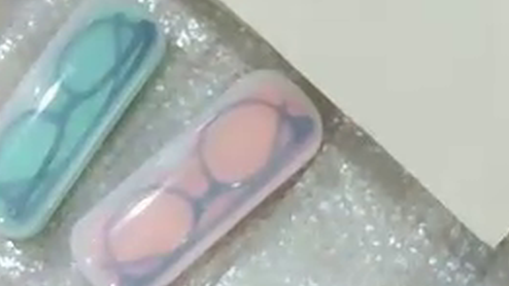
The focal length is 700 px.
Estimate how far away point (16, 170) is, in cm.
40.6
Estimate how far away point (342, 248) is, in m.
0.418
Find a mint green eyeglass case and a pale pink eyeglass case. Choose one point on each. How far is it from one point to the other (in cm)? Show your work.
Mint green eyeglass case: pixel (61, 117), depth ~ 41.5 cm
Pale pink eyeglass case: pixel (197, 185), depth ~ 42.8 cm
Offset in the image plane ~ 9.3 cm
Depth offset = 42.8 - 41.5 = 1.3 cm
Total distance = sqrt(offset in the image plane**2 + depth offset**2) = sqrt(9.3**2 + 1.3**2) = 9.4 cm
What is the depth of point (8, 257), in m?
0.418
